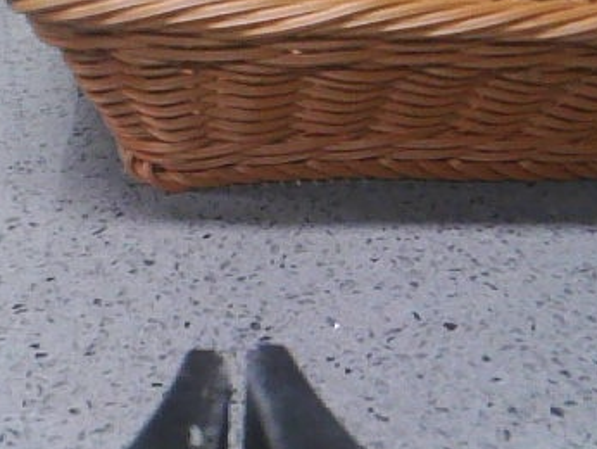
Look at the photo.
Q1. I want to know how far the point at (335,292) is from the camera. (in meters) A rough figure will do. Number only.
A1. 0.21

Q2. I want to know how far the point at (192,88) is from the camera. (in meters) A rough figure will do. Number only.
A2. 0.20

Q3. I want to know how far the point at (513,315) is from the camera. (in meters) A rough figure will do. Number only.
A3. 0.20

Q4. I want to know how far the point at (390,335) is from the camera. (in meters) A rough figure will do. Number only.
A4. 0.20

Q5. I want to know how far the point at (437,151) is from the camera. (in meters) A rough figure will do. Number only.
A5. 0.23

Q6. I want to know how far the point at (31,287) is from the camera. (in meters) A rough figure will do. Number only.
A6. 0.20

